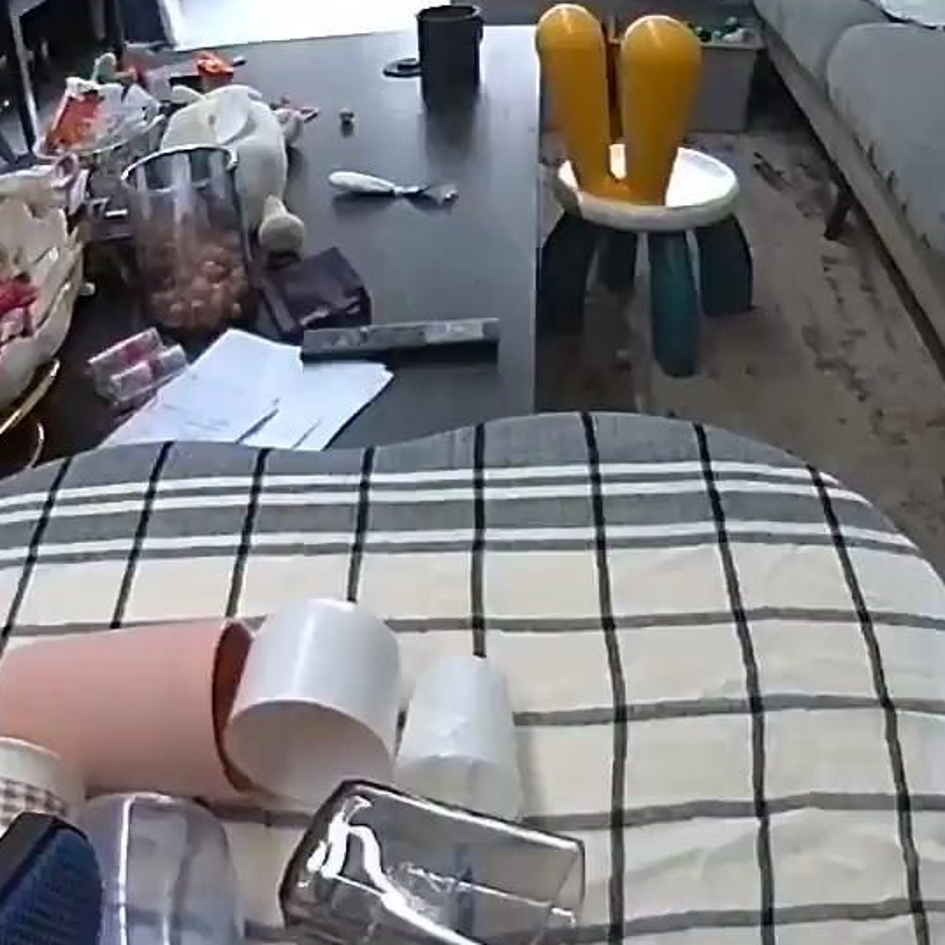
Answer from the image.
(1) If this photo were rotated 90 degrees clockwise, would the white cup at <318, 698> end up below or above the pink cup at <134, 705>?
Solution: below
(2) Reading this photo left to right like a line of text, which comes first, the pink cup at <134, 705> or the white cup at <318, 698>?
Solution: the pink cup
